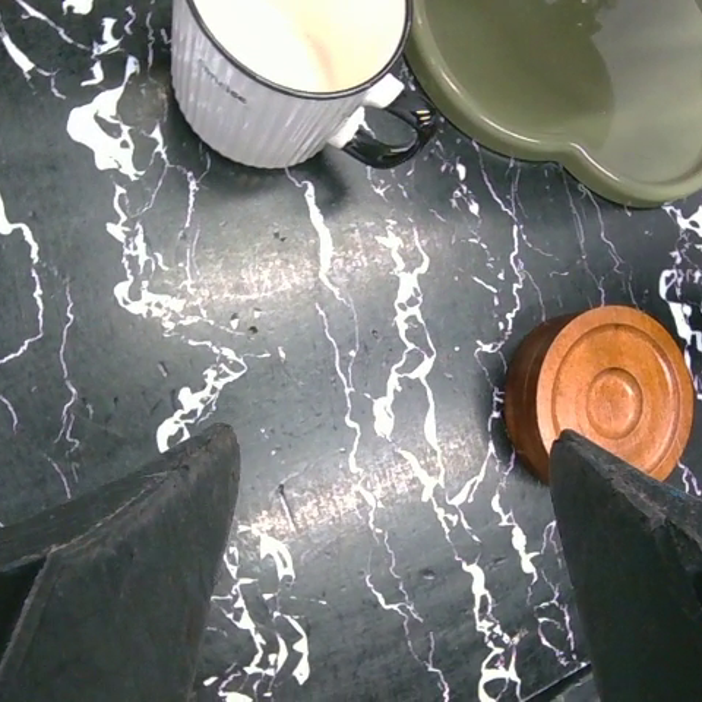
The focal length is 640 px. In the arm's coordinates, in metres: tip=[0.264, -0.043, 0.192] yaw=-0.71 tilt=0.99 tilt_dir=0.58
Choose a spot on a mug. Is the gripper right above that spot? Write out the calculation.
Mug: pixel (281, 62)
Where the gripper would land: (254, 409)
Error right in the picture ≈ -0.010 m (measured in the arm's xy plane; from this camera angle, the point appears right of the landing spot)
Error up in the picture ≈ 0.128 m
Picture right, in the arm's axes = (cos(yaw), sin(yaw)) = (cos(-0.71), sin(-0.71)) = (0.758, -0.652)
Picture up, in the arm's axes = (-sin(yaw), cos(yaw)) = (0.652, 0.758)
Move = error right · picture right + error up · picture up = -0.010 · (0.758, -0.652) + 0.128 · (0.652, 0.758) = (0.076, 0.104) m
New position = tip + move = (0.264, -0.043) + (0.076, 0.104) = (0.340, 0.061) m
Length of the move = √(0.076² + 0.104²) = 0.129 m
Lined up (within 0.02 m)? 0.129 ≥ 0.02, so no
